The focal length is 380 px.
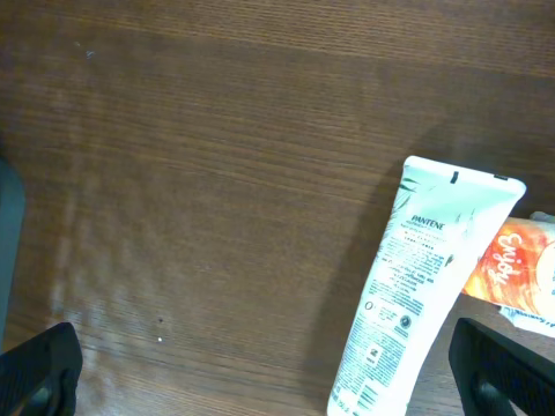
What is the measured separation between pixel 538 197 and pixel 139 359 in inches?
12.97

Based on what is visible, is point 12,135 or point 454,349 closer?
point 454,349

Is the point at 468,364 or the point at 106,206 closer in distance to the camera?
the point at 468,364

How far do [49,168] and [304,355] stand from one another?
264mm

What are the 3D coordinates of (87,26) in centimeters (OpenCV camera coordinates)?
(-15.9, -15.2, 30.6)

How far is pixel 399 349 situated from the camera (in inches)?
9.12

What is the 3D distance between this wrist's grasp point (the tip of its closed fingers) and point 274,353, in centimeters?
21.4

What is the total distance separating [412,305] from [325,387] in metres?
0.107

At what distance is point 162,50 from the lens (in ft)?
0.976

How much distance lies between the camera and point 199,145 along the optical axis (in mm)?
296

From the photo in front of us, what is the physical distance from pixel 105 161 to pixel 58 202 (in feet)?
0.188

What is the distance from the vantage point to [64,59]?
310 millimetres

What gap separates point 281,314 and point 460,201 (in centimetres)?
15.2

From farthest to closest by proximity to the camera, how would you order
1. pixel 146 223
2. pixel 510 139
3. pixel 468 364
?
pixel 146 223, pixel 510 139, pixel 468 364

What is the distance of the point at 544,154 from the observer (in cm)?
26.1

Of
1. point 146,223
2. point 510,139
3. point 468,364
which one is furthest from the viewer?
point 146,223

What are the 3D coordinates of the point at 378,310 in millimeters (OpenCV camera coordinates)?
(66, 67, 246)

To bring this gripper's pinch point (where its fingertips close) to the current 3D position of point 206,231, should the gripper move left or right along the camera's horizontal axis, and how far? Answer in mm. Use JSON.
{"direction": "left", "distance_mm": 53}

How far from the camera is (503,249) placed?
225 millimetres

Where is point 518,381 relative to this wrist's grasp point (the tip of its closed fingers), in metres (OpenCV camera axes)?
(0.049, -0.001, -0.023)

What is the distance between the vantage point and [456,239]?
22.5 centimetres

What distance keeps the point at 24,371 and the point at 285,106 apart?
24.6 cm

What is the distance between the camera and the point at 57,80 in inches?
12.28

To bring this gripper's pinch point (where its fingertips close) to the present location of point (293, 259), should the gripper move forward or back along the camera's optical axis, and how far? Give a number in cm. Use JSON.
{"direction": "forward", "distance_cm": 19.4}

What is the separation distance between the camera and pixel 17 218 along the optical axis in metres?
0.313

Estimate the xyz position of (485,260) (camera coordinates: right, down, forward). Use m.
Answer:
(0.126, 0.032, 0.231)
